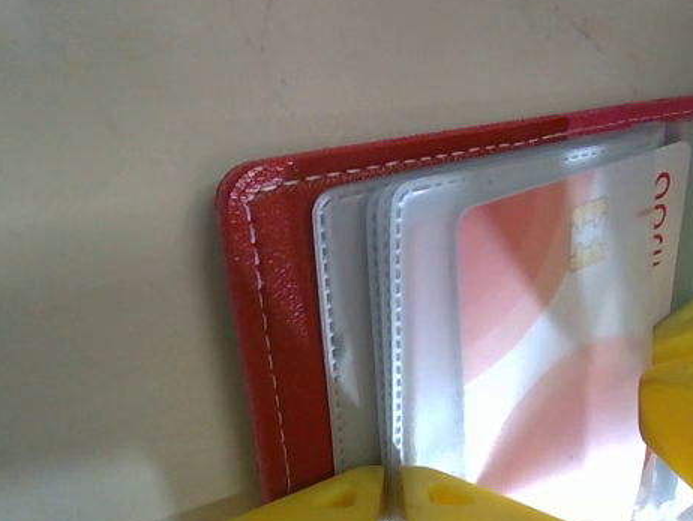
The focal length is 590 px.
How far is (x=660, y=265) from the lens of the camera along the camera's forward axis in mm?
109

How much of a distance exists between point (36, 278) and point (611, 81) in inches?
3.72

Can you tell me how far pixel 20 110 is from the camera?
0.06 m

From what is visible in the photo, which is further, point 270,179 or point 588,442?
point 588,442

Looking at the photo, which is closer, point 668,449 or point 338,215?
point 338,215

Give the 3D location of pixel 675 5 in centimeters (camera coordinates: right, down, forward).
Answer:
(6.0, -4.6, 10.4)

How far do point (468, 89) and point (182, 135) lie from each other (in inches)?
1.69

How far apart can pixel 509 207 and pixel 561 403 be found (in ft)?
0.14

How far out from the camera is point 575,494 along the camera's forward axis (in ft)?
0.38

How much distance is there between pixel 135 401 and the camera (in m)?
0.08

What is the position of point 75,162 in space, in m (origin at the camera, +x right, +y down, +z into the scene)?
(-0.030, -0.011, 0.068)

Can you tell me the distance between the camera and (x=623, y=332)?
10.9cm

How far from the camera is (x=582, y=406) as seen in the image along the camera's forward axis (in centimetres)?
10.9

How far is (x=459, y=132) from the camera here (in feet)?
0.29

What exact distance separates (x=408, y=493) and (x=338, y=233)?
0.119ft

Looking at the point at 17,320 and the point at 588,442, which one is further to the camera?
the point at 588,442

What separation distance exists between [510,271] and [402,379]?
0.078 feet

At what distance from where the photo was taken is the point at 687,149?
10.5cm

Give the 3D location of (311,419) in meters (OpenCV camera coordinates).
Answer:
(-0.005, 0.022, 0.083)

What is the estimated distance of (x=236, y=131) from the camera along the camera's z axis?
0.07m

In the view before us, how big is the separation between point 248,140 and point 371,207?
1.8 centimetres
